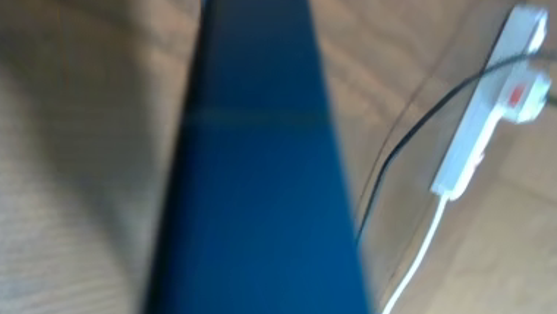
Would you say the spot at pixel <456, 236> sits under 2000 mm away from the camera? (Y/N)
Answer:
Y
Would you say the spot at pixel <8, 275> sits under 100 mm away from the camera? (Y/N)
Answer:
N
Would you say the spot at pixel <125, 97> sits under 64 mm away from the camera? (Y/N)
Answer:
N
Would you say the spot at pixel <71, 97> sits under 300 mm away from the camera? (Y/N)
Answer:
Y
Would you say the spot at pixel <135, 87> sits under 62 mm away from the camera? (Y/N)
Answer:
N
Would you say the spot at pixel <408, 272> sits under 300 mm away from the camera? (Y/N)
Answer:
N
